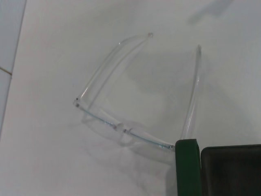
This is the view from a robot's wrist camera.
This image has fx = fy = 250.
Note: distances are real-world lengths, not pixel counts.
Q: distance between the point at column 65, row 104 and the point at column 9, row 186? A rough figure will do. -> Just about 0.15 meters.
Which is closer to the camera if you compare the point at column 65, row 104 and the point at column 220, row 96? -> I'd say the point at column 220, row 96.
Estimate how far from the lens the point at column 94, row 94 is. A rough figure will do. -> 0.39 meters from the camera.
How far is the point at column 101, row 135 from me, looking through this camera? A rough figure will do. -> Close to 0.36 meters.
Say the depth of the point at column 9, row 186. A rough figure will do. -> The depth is 0.38 meters.
